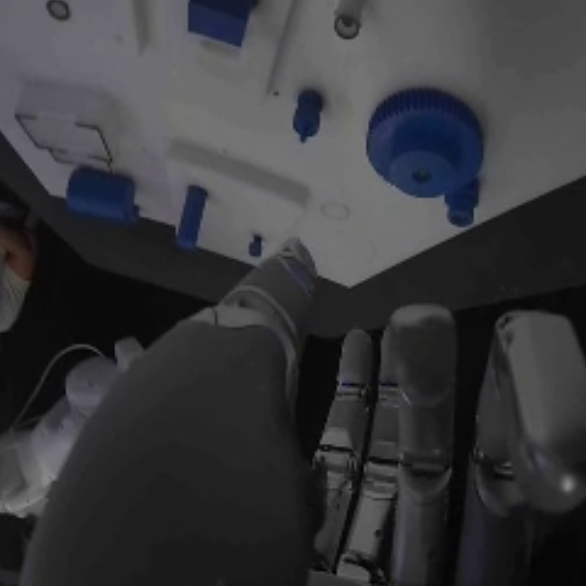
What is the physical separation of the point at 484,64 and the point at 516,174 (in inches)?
2.35

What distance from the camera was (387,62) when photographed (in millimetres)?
132

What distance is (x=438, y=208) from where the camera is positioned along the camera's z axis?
20.5 centimetres

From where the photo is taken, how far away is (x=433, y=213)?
0.689 ft

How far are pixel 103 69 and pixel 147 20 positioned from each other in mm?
46

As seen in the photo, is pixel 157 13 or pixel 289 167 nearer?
pixel 157 13

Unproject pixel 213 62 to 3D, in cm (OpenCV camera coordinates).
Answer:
(-3.5, -8.9, 14.4)

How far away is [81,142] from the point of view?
19.2 centimetres

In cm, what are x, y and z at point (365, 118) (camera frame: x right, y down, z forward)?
(3.7, -7.3, 16.4)

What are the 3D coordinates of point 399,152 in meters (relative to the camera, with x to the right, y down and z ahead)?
(0.050, -0.055, 0.152)

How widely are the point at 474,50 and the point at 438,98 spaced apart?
28 mm

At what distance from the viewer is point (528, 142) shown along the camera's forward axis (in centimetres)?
13.1

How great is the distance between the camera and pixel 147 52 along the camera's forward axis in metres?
0.148

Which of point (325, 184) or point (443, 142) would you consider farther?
point (325, 184)

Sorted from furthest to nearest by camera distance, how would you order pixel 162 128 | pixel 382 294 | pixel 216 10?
pixel 382 294
pixel 162 128
pixel 216 10

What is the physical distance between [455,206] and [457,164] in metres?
0.024

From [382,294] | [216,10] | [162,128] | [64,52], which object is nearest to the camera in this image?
[216,10]

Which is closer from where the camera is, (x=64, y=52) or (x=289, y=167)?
(x=64, y=52)

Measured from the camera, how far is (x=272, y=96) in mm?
166

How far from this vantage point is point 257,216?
10.02 inches

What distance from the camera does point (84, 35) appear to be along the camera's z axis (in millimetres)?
130

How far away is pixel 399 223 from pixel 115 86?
0.197 m

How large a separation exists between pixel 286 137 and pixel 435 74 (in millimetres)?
91
